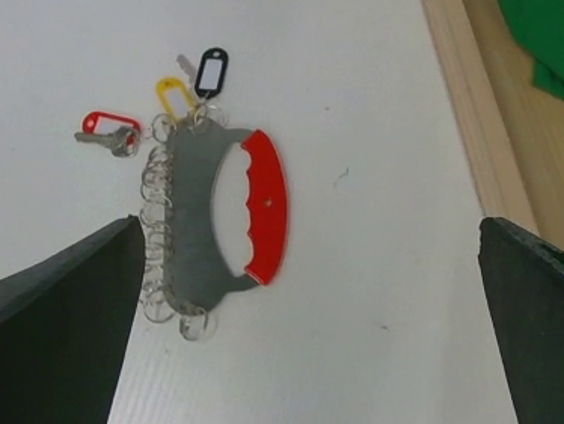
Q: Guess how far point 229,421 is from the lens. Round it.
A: approximately 0.38 meters
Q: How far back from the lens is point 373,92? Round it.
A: approximately 0.45 meters
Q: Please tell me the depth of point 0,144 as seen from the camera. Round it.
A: approximately 0.47 meters
